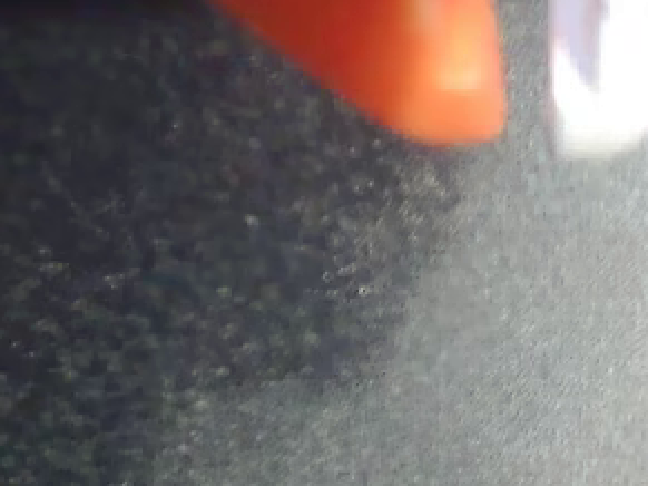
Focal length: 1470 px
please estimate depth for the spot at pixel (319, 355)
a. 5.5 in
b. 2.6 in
a. 5.5 in
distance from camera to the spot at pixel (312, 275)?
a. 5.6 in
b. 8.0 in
a. 5.6 in
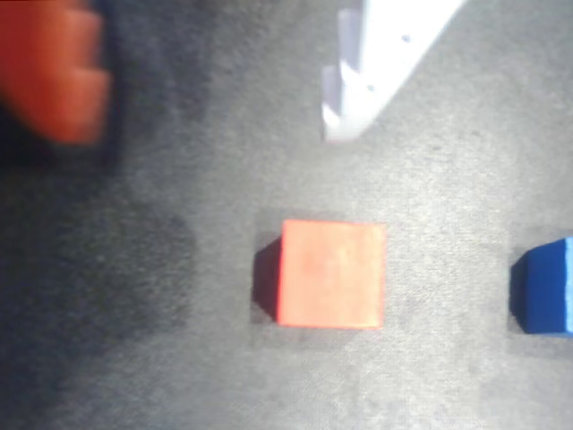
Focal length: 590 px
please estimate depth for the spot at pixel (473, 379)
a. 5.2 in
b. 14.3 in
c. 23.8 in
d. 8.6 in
a. 5.2 in
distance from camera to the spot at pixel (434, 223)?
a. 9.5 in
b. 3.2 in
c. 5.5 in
c. 5.5 in
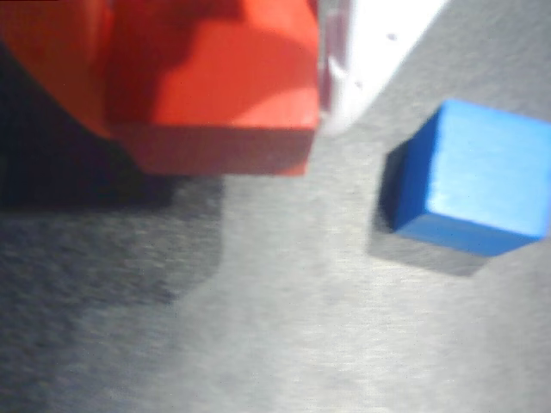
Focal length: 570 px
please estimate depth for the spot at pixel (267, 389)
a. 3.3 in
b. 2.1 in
a. 3.3 in
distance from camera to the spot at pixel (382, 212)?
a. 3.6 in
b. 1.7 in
a. 3.6 in
